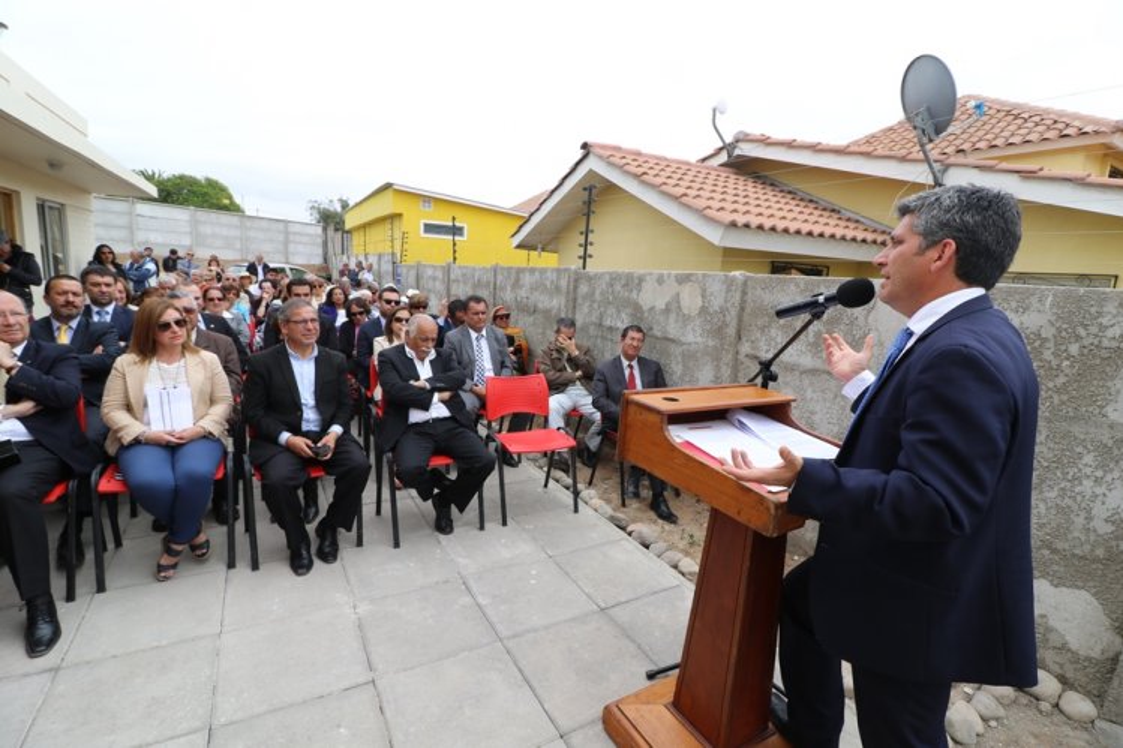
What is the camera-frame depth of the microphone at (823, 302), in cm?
177.1
